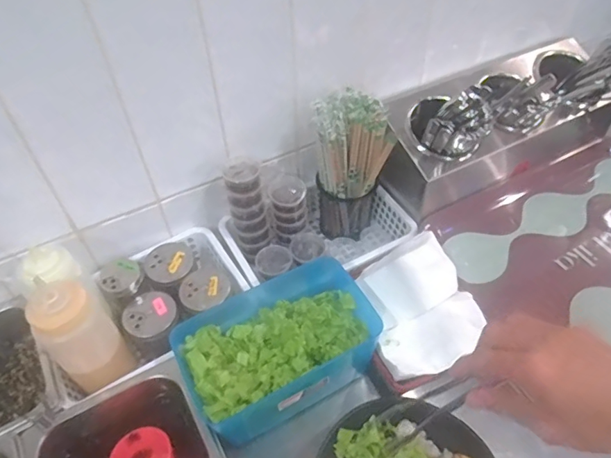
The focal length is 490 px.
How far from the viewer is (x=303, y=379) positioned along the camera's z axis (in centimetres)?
53.8

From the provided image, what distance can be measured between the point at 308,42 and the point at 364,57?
95 millimetres

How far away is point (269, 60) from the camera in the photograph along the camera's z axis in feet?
1.92

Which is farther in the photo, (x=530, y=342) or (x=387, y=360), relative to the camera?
(x=387, y=360)

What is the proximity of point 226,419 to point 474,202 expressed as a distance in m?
0.59

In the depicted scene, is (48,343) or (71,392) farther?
(71,392)

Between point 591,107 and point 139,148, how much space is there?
65.7cm

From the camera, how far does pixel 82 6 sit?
46.0cm

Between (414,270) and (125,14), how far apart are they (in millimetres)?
408

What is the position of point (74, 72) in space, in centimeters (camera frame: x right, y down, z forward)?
(-22.4, -15.2, 49.4)

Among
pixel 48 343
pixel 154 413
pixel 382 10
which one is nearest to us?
pixel 48 343

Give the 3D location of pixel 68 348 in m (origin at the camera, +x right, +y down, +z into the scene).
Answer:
(-0.241, 0.122, 0.514)

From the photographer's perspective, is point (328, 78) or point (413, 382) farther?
point (328, 78)

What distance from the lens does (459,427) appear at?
490mm

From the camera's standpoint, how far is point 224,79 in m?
0.57

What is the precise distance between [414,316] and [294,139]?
0.28 meters

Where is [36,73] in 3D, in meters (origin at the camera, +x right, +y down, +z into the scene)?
(-0.252, -0.145, 0.477)

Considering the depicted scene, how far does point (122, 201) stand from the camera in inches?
24.33

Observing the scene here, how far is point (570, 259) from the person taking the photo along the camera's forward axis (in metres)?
0.66

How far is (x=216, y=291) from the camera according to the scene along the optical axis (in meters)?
0.61

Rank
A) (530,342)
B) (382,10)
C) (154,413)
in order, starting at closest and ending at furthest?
(530,342) < (154,413) < (382,10)

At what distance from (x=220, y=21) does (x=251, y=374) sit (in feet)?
1.25

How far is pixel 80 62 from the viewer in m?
0.49
